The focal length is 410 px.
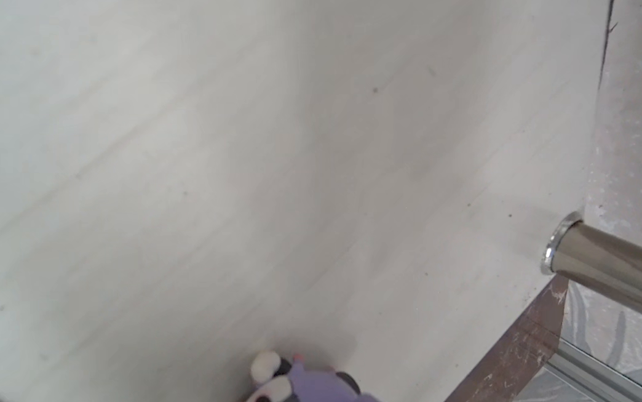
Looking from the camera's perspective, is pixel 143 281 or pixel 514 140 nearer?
pixel 143 281

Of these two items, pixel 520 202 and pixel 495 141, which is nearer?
pixel 495 141

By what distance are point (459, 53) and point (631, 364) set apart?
53.8 cm

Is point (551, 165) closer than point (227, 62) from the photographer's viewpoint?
No

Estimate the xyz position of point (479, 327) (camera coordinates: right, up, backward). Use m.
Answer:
(0.072, -0.055, -0.190)

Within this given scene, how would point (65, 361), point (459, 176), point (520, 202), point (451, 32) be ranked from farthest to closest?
point (520, 202) → point (459, 176) → point (451, 32) → point (65, 361)

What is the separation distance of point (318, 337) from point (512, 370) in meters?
0.41

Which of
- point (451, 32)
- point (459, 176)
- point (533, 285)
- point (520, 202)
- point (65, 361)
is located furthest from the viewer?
point (533, 285)

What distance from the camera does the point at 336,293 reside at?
118 millimetres

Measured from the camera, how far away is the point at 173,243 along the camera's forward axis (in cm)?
8.1

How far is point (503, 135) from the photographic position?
0.14m

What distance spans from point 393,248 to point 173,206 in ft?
0.23

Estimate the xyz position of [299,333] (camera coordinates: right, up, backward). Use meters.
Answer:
(-0.006, -0.035, -0.114)

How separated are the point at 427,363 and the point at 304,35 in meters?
0.14

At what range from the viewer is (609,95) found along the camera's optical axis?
360 mm

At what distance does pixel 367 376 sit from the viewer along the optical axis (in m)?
0.14

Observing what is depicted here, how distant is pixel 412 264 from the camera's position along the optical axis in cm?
13.7

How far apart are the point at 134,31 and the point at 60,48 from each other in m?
0.01

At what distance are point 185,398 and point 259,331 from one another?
0.077ft

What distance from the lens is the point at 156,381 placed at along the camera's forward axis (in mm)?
89

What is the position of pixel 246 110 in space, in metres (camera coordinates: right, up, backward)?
(-0.015, 0.016, -0.082)

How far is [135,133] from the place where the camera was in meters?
0.07

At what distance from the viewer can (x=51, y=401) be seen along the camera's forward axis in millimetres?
76
